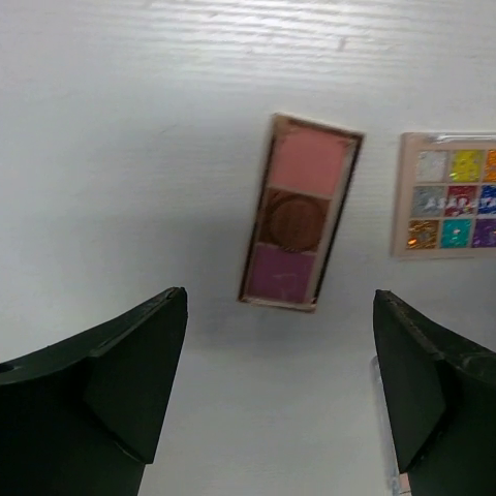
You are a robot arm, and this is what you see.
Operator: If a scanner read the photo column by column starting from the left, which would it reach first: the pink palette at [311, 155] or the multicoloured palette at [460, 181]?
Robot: the pink palette
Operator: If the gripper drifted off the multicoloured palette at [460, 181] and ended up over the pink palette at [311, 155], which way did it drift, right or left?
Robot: left
